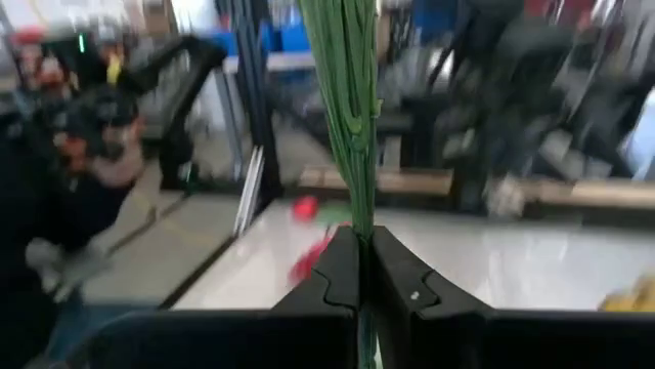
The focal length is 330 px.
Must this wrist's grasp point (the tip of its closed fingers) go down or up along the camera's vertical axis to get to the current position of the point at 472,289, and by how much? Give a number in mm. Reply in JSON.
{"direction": "down", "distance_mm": 111}

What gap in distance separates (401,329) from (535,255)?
0.49 metres

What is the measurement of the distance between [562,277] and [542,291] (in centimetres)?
4.4

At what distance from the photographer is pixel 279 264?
0.48m

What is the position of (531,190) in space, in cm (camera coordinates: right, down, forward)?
(35.3, 0.8, 57.9)

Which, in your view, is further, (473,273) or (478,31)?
(473,273)

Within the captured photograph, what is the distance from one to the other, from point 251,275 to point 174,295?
4.11 inches

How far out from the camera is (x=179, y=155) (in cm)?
70.8

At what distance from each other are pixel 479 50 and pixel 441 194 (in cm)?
30.1

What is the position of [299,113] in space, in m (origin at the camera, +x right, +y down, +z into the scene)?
(-0.054, -0.122, 0.557)

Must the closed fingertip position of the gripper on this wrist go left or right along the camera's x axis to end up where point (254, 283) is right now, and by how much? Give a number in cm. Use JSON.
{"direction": "left", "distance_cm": 11.7}

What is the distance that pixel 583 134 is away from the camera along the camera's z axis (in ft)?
0.95

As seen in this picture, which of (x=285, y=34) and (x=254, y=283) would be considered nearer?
(x=254, y=283)

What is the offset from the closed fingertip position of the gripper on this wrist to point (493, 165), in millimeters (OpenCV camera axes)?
(144, -38, 204)

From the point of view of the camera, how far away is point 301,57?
2115 millimetres

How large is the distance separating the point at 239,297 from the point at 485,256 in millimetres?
344

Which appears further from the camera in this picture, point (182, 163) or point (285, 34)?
point (285, 34)

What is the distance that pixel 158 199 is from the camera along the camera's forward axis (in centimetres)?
72.5

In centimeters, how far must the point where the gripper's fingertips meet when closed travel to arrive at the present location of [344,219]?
45.3

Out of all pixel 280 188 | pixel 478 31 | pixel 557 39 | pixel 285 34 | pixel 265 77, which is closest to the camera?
pixel 557 39

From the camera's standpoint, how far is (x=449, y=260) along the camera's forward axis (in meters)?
0.47

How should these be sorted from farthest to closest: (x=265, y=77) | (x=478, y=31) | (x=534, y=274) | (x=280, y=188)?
(x=280, y=188) → (x=265, y=77) → (x=534, y=274) → (x=478, y=31)

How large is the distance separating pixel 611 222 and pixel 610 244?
0.224 ft

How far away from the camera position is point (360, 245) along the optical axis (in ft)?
0.29

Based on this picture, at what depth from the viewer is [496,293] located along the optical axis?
402 mm

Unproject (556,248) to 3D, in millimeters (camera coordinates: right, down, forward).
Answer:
(325, 91, 473)

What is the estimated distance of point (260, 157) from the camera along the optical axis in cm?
60.0
